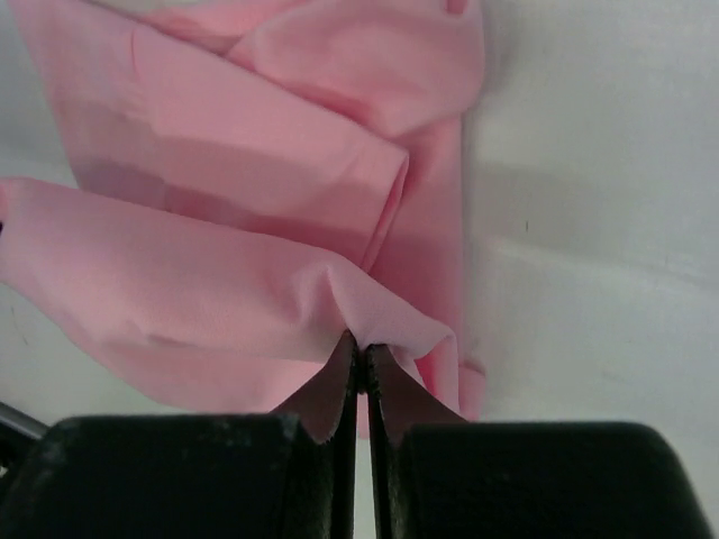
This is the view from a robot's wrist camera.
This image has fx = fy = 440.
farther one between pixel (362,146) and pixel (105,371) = pixel (105,371)
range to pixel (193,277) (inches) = 6
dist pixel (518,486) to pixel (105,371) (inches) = 16
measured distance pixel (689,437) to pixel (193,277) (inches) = 9
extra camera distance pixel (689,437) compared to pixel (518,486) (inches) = 7
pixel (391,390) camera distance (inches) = 4
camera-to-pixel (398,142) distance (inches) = 7
